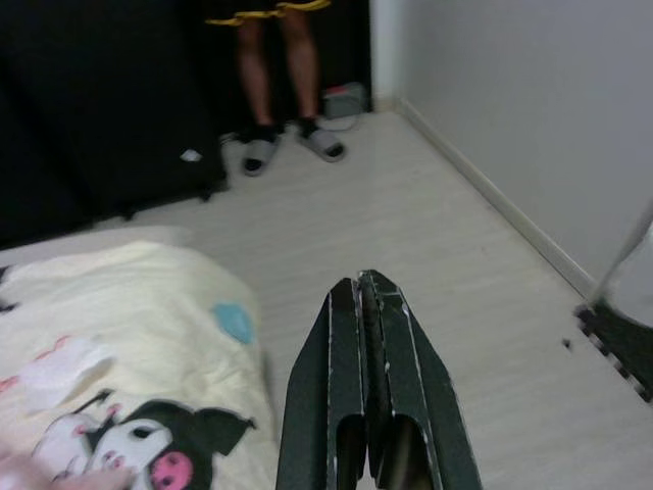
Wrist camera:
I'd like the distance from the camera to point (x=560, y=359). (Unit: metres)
It's 0.899 metres away.
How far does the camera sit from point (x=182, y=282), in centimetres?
I'd estimate 66.4 centimetres.
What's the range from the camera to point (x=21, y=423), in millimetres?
Somewhere near 463 millimetres.
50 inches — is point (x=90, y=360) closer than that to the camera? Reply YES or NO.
YES
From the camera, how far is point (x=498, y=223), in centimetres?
About 120.6 centimetres from the camera.
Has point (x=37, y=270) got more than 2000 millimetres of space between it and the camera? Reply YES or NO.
NO
